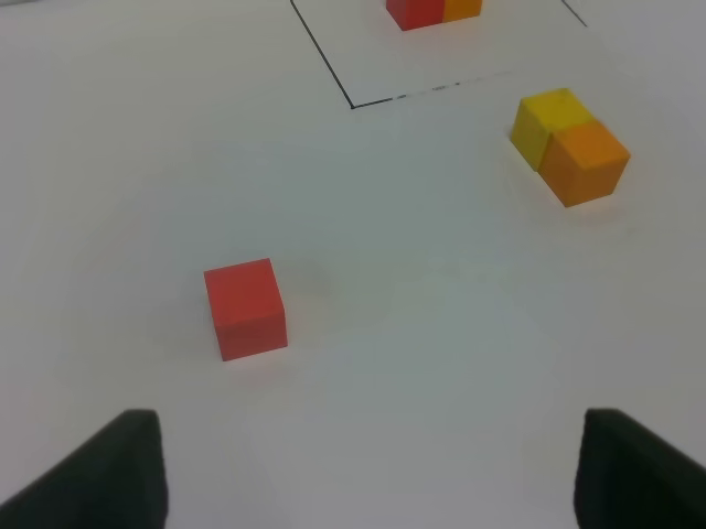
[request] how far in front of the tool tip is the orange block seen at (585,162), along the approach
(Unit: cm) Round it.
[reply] 34 centimetres
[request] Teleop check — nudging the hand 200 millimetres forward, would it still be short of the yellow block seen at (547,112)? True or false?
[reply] true
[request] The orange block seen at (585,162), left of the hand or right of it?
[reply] right
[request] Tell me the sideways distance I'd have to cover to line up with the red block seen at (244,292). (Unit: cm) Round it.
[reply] left 7 centimetres
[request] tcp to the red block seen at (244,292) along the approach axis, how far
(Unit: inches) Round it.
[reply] 10 inches
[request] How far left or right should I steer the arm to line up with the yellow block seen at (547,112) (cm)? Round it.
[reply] right 13 centimetres
